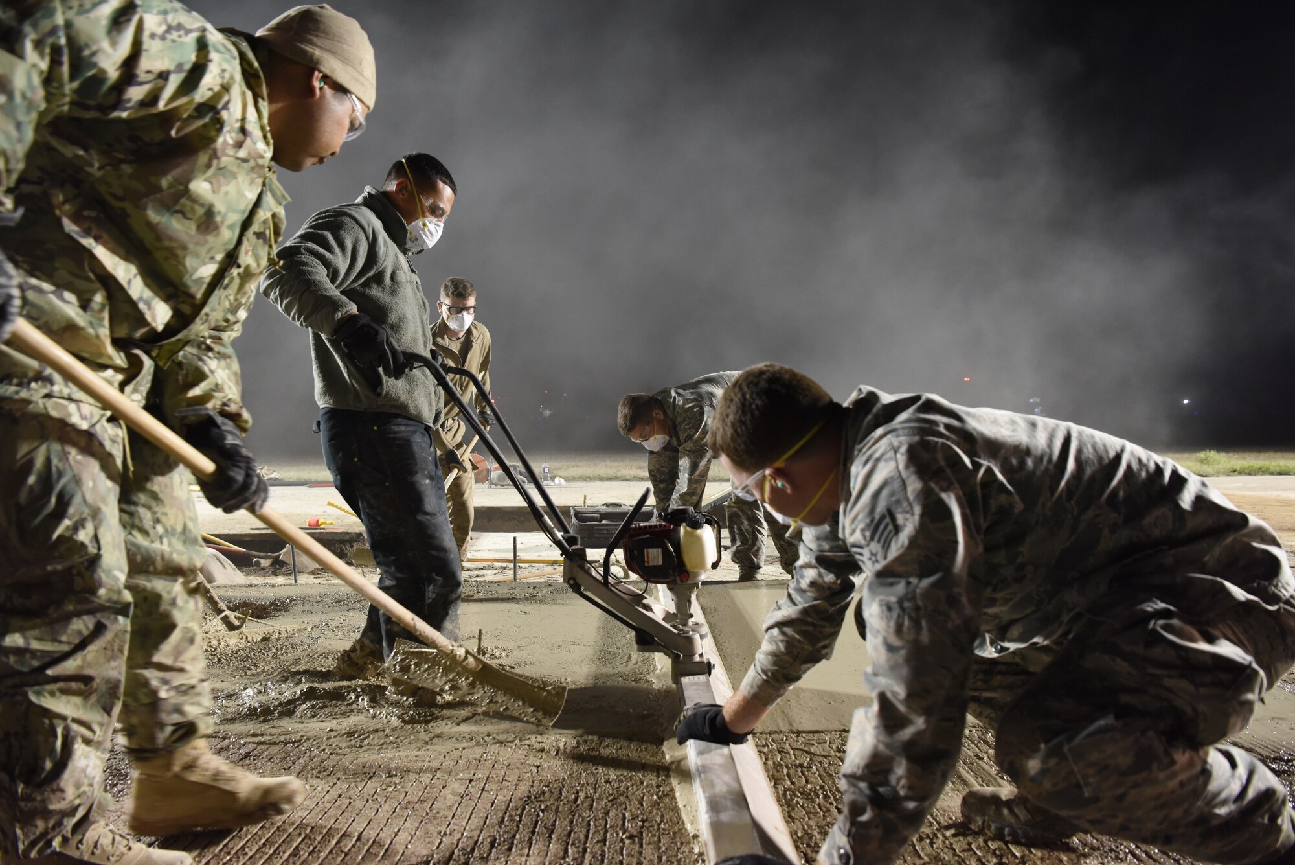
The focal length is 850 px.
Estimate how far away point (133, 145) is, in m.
1.247
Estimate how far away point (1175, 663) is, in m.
1.247
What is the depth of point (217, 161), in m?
1.319
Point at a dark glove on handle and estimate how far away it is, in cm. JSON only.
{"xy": [226, 460], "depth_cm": 149.3}
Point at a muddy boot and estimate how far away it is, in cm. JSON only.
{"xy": [204, 793], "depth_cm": 146.3}
